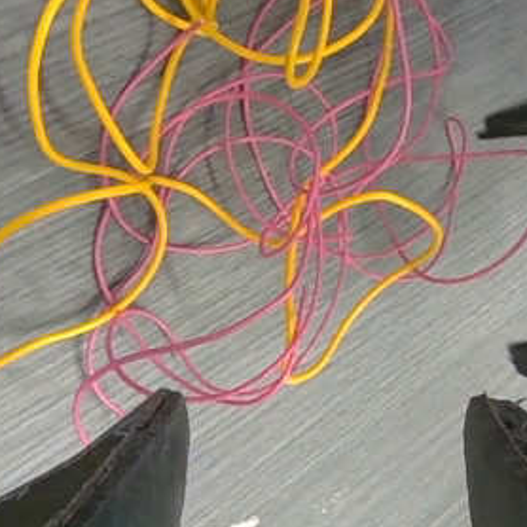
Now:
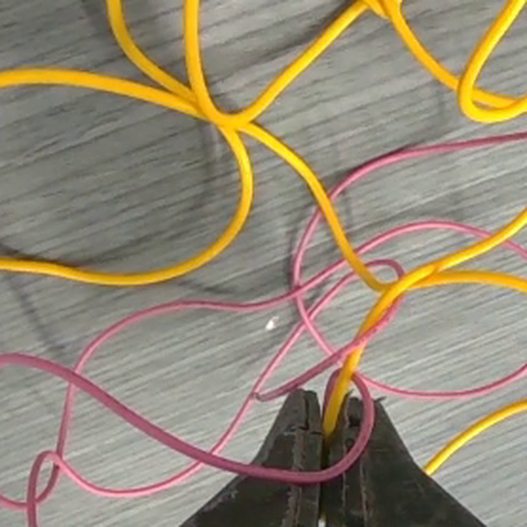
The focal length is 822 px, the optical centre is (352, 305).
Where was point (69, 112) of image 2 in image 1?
out of view
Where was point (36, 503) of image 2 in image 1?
out of view
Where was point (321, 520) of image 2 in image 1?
on the gripper
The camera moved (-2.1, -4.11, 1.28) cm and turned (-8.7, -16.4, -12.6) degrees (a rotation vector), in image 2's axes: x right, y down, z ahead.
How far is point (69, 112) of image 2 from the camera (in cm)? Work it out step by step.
In image 1: out of view, so can't triangulate
Depth ≈ 12.8 cm
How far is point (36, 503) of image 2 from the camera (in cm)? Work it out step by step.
In image 1: out of view, so can't triangulate
Depth ≈ 17.6 cm
